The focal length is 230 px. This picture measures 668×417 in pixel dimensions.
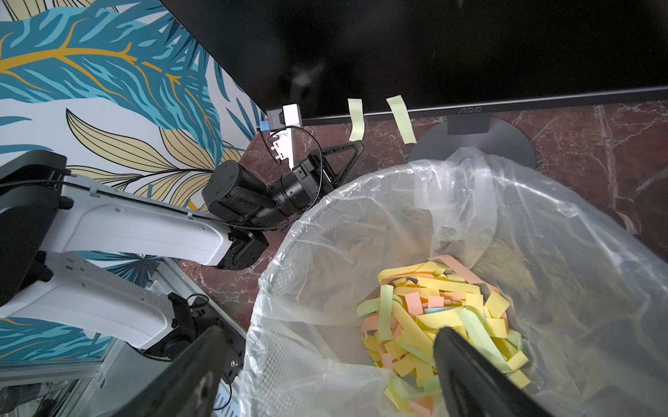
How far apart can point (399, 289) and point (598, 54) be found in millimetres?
298

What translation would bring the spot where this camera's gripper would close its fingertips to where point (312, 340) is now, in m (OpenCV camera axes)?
(-0.015, 0.065, 0.118)

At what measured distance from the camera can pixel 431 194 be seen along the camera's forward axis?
16.6 cm

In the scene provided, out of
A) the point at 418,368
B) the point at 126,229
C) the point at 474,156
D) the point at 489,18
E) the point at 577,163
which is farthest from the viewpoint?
the point at 577,163

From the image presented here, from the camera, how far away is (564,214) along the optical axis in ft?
0.410

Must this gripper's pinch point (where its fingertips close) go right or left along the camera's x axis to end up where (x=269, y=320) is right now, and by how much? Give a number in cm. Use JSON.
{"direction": "left", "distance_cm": 4.6}

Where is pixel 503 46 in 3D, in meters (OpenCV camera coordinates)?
(0.154, -0.130, 0.206)

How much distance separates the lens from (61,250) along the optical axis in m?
0.220

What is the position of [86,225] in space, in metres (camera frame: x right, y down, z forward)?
(-0.232, 0.018, 0.225)

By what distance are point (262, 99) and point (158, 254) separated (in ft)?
0.790

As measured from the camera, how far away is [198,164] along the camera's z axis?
0.688 m

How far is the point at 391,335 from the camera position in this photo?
326 mm

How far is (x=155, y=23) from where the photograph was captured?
52.9 cm

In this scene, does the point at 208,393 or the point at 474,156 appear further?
the point at 474,156

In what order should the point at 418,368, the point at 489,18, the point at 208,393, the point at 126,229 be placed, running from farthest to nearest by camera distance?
1. the point at 418,368
2. the point at 126,229
3. the point at 489,18
4. the point at 208,393

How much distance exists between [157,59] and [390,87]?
58.0cm

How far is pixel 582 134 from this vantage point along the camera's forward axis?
1.225ft

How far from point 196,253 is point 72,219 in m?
0.126

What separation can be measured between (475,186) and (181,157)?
71.1cm

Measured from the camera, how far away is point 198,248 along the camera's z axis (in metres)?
0.314

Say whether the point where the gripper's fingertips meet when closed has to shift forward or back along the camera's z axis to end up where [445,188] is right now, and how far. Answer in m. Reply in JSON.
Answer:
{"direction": "forward", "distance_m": 0.067}

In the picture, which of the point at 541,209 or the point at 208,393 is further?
the point at 541,209

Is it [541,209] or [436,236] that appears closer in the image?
[541,209]

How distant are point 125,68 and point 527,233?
73.4 centimetres

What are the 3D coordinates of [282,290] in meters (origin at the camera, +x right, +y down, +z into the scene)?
(-0.037, 0.065, 0.191)

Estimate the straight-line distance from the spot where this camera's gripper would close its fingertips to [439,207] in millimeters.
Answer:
116

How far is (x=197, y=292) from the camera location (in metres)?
0.572
